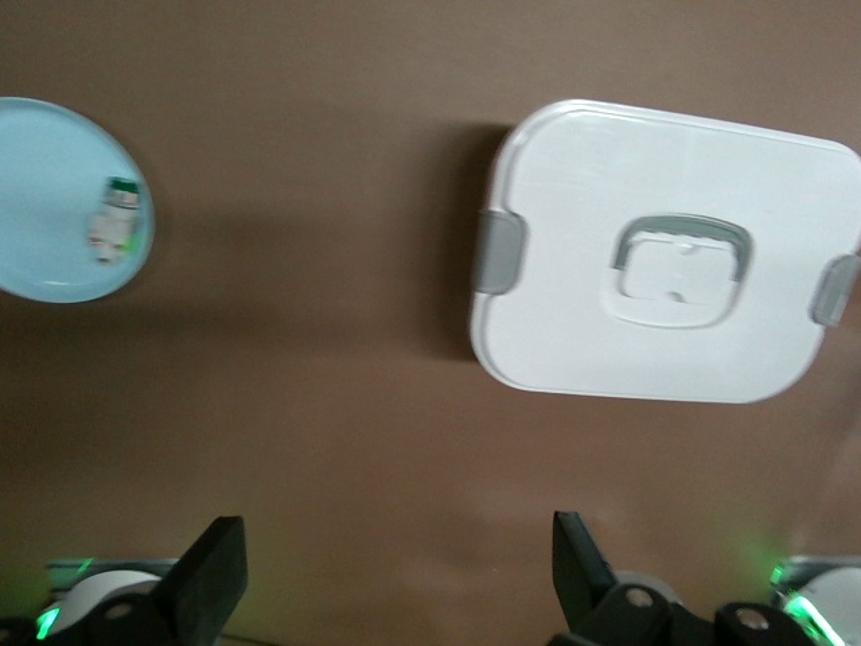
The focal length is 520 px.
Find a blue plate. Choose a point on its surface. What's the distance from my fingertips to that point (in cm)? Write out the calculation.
Where the fingertips would meet: at (402, 526), depth ≈ 16.4 cm
Blue plate: at (61, 160), depth ≈ 47.7 cm
Forward = object depth - fingertip depth = 47.7 - 16.4 = 31.3 cm
Right of the fingertips ≈ -33.5 cm
Down from the fingertips ≈ -21.8 cm
Straight-line distance = √(forward² + right² + down²) = √(31.3² + (-33.5)² + (-21.8)²) = 50.8 cm
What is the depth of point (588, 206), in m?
0.406
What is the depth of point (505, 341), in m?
0.436
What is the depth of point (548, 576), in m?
0.749
